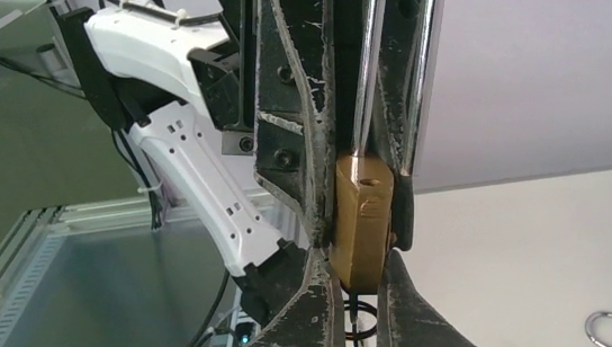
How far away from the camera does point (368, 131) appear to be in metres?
0.12

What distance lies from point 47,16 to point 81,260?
0.38 m

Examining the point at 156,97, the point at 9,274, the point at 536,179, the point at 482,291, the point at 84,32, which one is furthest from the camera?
the point at 9,274

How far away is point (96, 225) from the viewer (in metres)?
0.92

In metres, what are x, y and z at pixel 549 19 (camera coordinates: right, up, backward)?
(0.359, 0.227, -0.685)

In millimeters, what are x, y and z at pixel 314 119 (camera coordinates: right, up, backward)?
(3, 13, -121)

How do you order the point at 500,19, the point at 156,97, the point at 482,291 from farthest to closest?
the point at 500,19
the point at 482,291
the point at 156,97

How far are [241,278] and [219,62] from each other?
0.946 ft

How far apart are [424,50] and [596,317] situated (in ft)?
1.93

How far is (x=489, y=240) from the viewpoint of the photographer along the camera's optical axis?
690 millimetres

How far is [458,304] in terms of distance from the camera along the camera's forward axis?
615 millimetres

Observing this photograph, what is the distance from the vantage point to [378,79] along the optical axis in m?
0.12

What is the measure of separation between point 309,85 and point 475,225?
0.66 metres

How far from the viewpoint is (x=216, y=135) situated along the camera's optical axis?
0.55 meters

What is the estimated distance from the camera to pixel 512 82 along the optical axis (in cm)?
74.8

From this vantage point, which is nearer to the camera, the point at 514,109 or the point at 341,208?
the point at 341,208

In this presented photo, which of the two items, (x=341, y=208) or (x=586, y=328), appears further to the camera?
(x=586, y=328)

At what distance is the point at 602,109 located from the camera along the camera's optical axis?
761 millimetres

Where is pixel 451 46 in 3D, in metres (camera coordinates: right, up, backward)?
(0.221, 0.191, -0.722)

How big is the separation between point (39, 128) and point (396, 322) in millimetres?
1750

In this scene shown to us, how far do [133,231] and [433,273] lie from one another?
1.721 feet

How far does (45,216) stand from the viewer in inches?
38.22

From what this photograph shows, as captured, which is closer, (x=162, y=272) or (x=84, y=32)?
(x=84, y=32)
